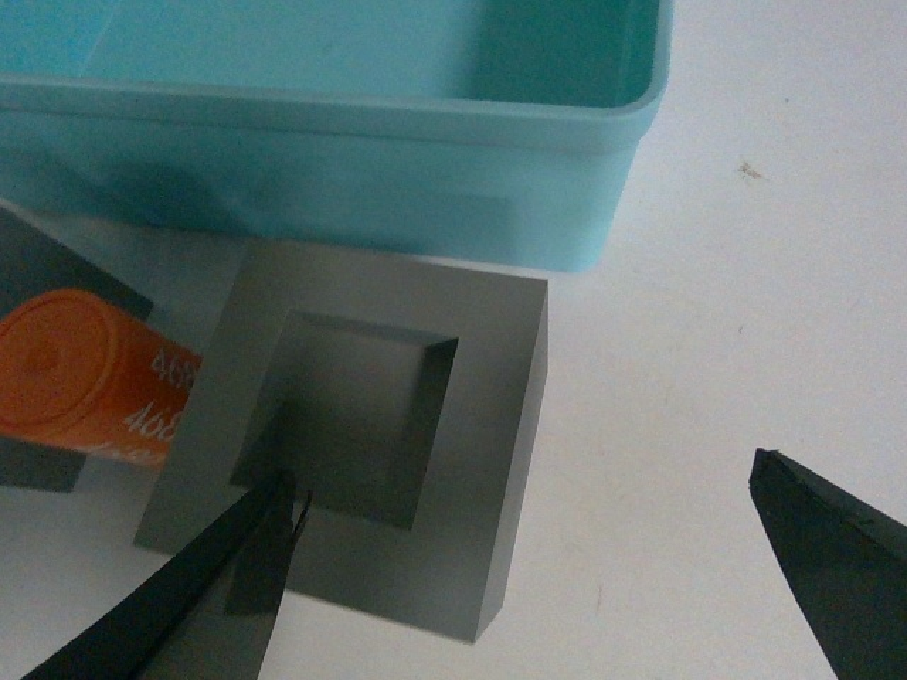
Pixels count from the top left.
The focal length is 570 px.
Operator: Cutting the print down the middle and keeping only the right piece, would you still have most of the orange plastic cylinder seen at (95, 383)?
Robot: No
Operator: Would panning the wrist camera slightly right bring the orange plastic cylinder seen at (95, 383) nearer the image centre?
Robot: No
